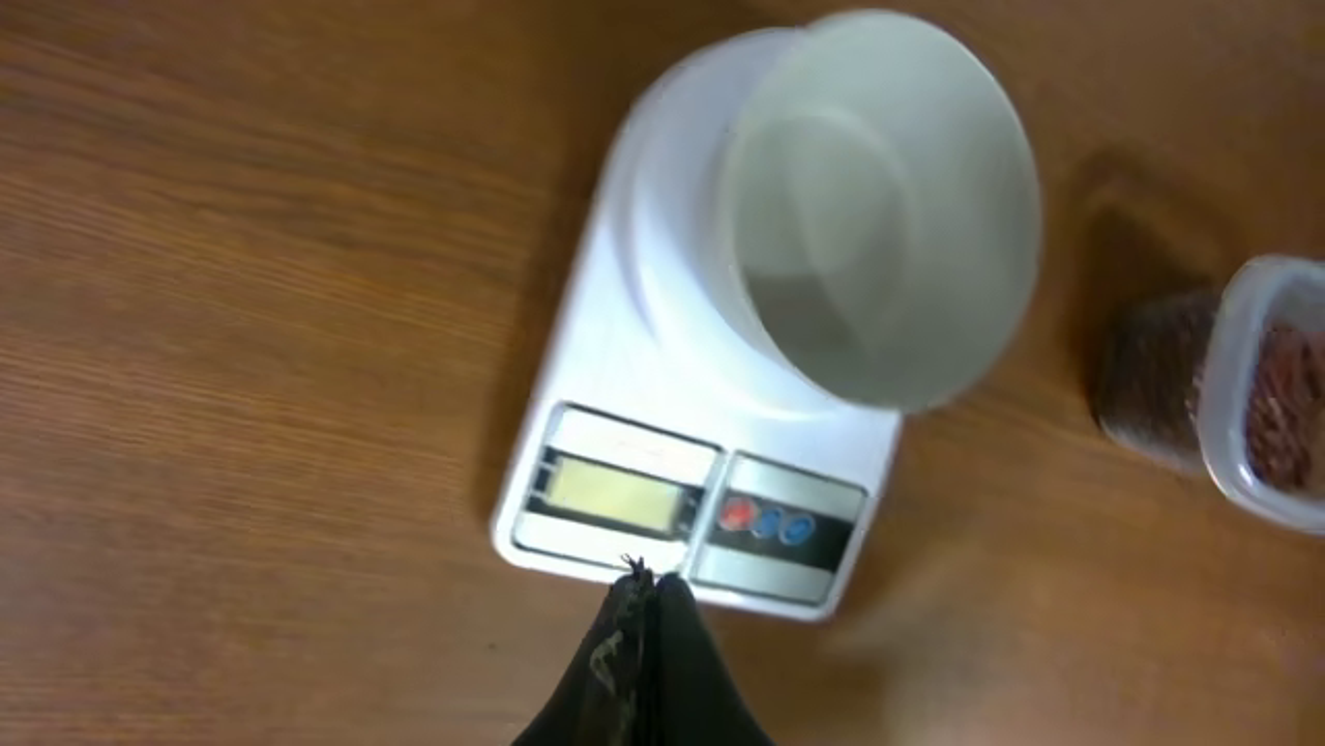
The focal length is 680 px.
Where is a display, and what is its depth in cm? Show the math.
Location: (601, 490)
Opposite edges: (552, 479), (675, 510)
Size in the image = sqrt((675 - 552)**2 + (510 - 479)**2) = 127 px
Actual size ~ 4.9 cm
Depth = focal length * actual size / size in the image = 680 * 4.9 / 127 = 26.2 cm
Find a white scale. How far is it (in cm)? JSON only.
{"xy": [696, 467], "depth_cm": 25.8}
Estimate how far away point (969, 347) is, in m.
0.23
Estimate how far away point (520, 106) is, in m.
0.25
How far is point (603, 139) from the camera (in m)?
0.26
